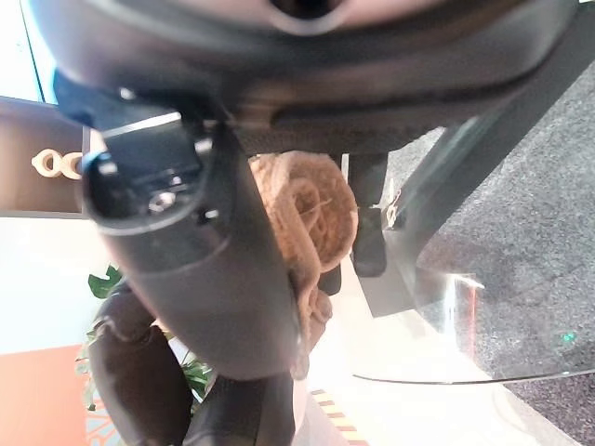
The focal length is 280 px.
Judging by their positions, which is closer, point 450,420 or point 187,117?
point 187,117

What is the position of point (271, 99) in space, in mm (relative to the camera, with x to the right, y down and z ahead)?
(-5, -27, 58)

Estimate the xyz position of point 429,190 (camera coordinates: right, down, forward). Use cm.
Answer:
(16.9, -5.2, 35.7)

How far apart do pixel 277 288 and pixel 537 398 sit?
2.229 feet

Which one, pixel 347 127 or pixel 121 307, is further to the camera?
pixel 121 307

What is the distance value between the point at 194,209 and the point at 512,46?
0.200 feet

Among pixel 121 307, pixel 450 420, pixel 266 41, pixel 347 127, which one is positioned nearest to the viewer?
pixel 266 41

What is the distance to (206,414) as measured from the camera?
0.095 m

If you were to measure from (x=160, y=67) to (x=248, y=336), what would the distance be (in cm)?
6.5

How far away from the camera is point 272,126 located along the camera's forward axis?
0.211 feet

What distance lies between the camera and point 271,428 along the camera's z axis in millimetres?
97

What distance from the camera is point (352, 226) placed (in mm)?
104

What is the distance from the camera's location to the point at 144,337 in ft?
0.343

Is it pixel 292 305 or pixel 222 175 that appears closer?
pixel 222 175

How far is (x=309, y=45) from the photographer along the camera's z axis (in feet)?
0.160

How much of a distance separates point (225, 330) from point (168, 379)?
0.061m

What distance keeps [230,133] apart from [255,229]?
2.2 centimetres

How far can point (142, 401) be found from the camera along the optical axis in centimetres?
10.5

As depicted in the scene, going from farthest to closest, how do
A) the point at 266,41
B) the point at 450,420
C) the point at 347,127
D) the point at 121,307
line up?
the point at 450,420
the point at 121,307
the point at 347,127
the point at 266,41

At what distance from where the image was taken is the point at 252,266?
0.068m

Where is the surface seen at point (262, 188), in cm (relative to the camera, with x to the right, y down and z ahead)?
(-1.0, -1.3, 8.7)

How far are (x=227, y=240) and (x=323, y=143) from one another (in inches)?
1.45

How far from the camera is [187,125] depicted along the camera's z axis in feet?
0.180
